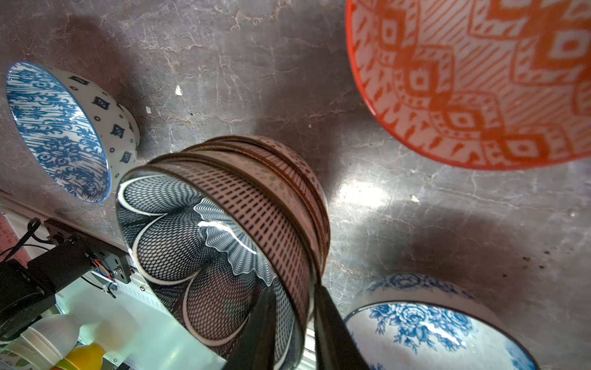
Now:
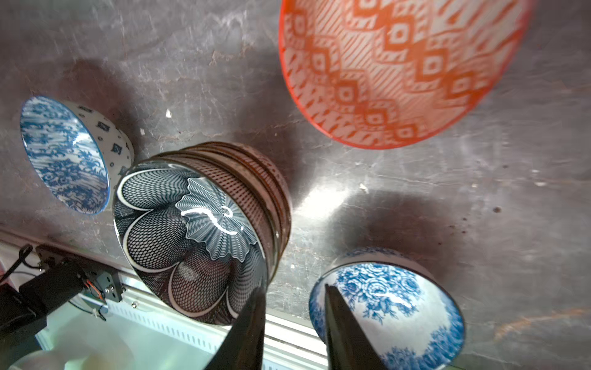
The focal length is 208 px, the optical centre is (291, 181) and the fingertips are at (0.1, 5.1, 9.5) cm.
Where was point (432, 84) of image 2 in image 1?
[565, 74]
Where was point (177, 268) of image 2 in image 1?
[194, 280]
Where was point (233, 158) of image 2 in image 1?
[262, 163]
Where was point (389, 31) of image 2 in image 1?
out of view
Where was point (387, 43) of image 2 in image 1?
[495, 7]
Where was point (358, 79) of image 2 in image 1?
[439, 60]
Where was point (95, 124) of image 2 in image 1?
[91, 100]
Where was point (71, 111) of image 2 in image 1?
[61, 82]
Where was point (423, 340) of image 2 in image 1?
out of view
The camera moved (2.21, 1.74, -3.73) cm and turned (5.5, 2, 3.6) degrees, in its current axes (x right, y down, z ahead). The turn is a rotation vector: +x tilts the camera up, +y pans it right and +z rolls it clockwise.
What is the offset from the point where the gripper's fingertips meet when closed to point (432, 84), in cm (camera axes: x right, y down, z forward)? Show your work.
Match in image 1: (565, 74)
Lens distortion: small
Without the rotation = (565, 74) rotated by (-5.5, -2, -3.6) degrees = (529, 87)
Shift in x = 529 - 432 = 97 px
Pixels from centre = 529 - 291 = 238 px
Depth = (focal length * move right - pixels from centre * move ahead) / shift = (208 * 2.21 - 238 * (-3.73)) / 97 = (459.68 - (-887.74)) / 97 = 1347.42 / 97 = 13.9 cm
Right of the camera ~ 9.4 cm
Down from the camera ~ -6.1 cm
Offset = (right, down, depth) - fingertips = (9.4, -6.1, 13.9) - (0.1, 5.1, 9.5) = (9.3, -11.2, 4.4) cm
Is that point where the fingertips would close? no
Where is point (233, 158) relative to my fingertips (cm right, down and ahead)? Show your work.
Match in image 1: (262, 163)
Lens distortion: small
Without the rotation = (262, 163) rotated by (-5.5, -2, -3.6) degrees = (254, 185)
Shift in y = 185 - 158 = 27 px
Pixels from centre = 185 - 181 = 4 px
Depth = (focal length * move down - pixels from centre * move ahead) / shift = (208 * 1.74 - 4 * (-3.73)) / 27 = (361.92 - (-14.92)) / 27 = 376.84 / 27 = 14.0 cm
Right of the camera = (x - centre x) * depth / focal length = (233 - 291) * 14.0 / 208 = -3.9 cm
Down from the camera = (y - centre y) * depth / focal length = (158 - 181) * 14.0 / 208 = -1.5 cm
Offset = (right, down, depth) - fingertips = (-3.9, -1.5, 14.0) - (0.1, 5.1, 9.5) = (-4.0, -6.6, 4.5) cm
Is that point where the fingertips would close? no
